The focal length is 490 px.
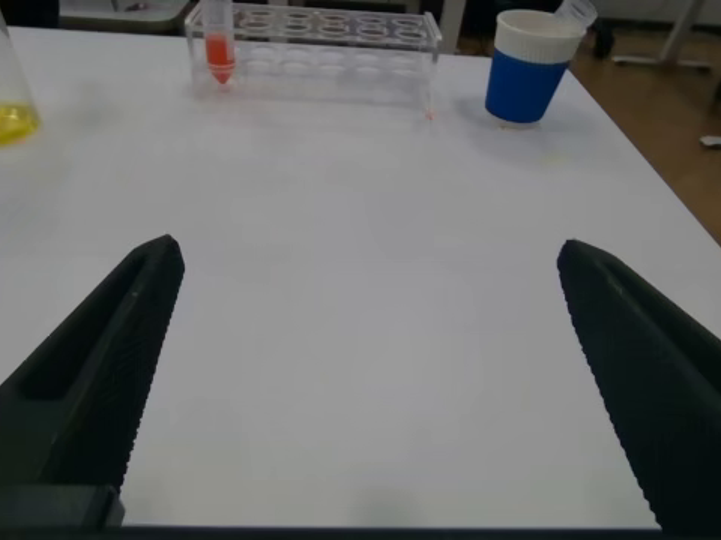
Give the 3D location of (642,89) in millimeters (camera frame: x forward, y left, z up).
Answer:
(2561, -1437, 925)

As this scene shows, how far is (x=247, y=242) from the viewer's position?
1.124 ft

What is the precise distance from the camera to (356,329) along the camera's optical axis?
0.969 feet

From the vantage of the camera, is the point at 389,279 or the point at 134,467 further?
the point at 389,279

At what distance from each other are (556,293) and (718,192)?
197.1cm

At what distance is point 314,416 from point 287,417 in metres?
0.014

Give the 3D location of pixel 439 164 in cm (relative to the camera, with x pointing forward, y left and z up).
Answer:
(44.0, -7.0, 9.4)

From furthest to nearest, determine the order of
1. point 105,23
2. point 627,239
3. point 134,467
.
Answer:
point 105,23 → point 627,239 → point 134,467

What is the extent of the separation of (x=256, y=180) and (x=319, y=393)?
206mm

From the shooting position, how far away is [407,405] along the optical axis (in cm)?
26.1

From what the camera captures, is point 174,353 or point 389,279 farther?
point 389,279

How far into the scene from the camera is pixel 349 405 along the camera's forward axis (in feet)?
0.844

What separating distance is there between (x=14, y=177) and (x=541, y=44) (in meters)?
0.454

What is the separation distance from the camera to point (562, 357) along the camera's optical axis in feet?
0.969

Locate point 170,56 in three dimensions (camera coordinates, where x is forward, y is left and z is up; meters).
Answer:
(0.565, 0.225, 0.253)

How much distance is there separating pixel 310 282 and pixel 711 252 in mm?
310

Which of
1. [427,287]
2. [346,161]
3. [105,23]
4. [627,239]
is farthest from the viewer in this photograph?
[105,23]

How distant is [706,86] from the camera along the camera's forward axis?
2650mm

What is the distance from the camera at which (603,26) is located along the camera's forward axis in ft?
9.164

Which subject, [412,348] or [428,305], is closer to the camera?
[412,348]

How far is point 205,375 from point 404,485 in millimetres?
119

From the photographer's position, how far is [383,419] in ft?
0.832

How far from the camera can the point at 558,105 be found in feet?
1.809
